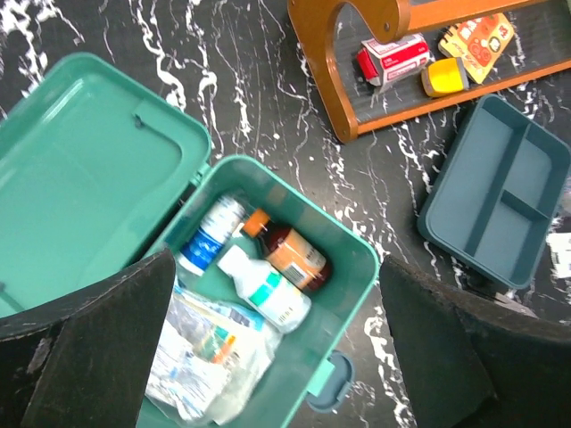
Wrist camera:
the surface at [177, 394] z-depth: 28.9 cm
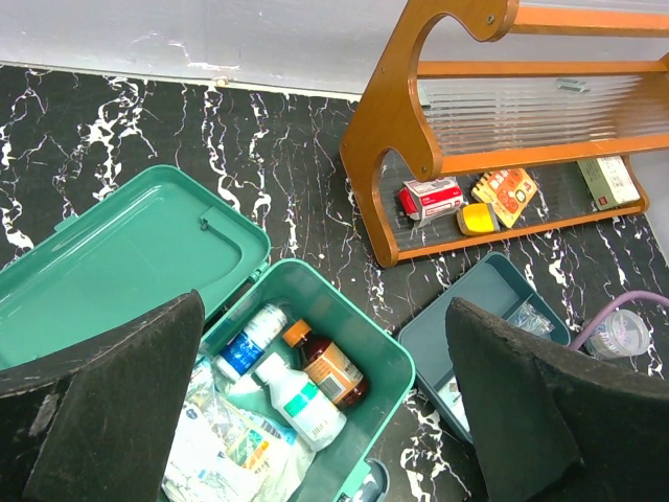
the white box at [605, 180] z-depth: 64.9 cm
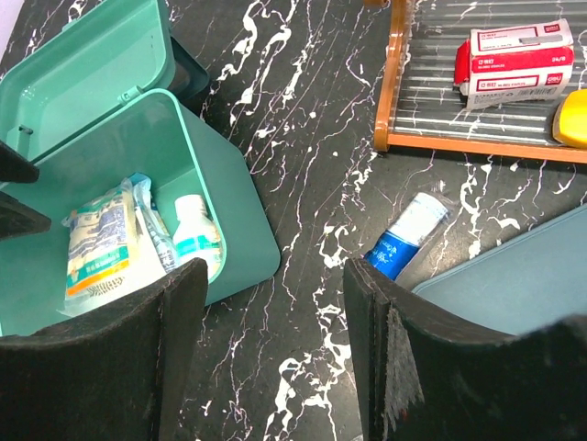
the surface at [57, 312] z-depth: 33.6 cm
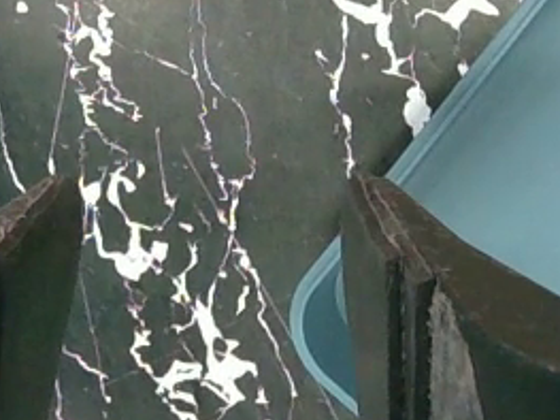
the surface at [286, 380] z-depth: 30.4 cm
